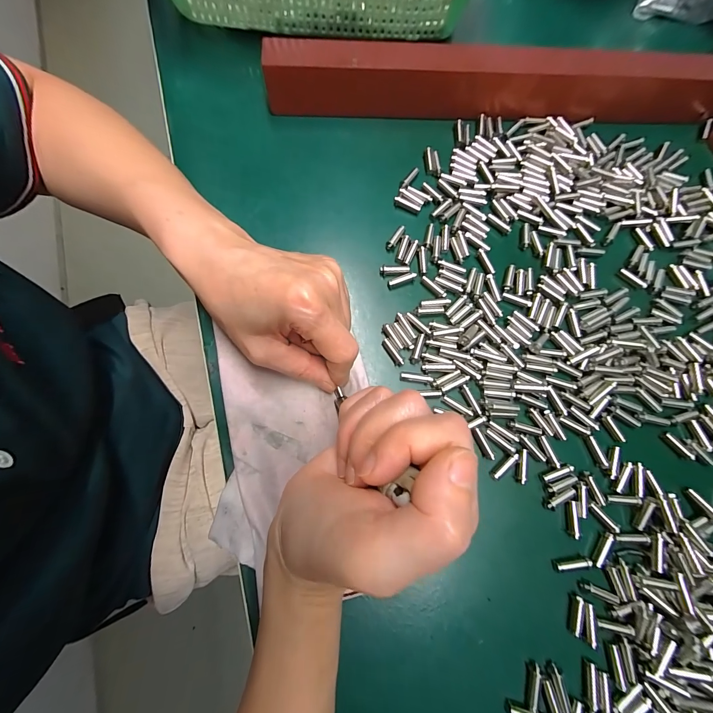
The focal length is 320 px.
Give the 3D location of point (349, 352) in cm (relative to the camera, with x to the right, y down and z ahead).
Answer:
(-0.4, -0.2, 17.1)

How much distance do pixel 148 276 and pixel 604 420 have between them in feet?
2.371

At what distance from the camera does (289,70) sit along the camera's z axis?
23.2 centimetres

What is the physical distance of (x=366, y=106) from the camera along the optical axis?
0.849 ft

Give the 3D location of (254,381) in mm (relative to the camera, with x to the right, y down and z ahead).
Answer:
(-66, 16, 208)

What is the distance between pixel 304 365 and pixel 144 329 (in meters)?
0.293

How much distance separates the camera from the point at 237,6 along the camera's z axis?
0.832ft

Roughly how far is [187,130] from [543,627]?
420mm

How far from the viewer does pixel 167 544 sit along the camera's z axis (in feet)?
1.096

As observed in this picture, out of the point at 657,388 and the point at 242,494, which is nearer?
the point at 242,494

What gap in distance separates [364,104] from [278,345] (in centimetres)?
21.6

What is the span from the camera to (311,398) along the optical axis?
20.8 centimetres

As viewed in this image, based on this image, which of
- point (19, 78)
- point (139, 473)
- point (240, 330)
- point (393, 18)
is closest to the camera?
point (240, 330)

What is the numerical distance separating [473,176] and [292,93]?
0.510ft

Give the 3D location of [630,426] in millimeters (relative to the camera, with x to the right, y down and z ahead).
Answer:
(179, 46, 210)

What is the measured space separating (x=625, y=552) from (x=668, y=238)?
0.753 feet

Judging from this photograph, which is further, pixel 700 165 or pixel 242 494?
pixel 700 165

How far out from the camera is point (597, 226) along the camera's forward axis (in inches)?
9.77

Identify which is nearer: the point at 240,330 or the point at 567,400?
the point at 240,330

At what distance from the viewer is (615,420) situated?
20.9 cm

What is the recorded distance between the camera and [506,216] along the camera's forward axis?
24.7 centimetres

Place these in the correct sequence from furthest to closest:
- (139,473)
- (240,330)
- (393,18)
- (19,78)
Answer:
(139,473) > (393,18) > (19,78) > (240,330)

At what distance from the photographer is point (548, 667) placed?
0.575 feet
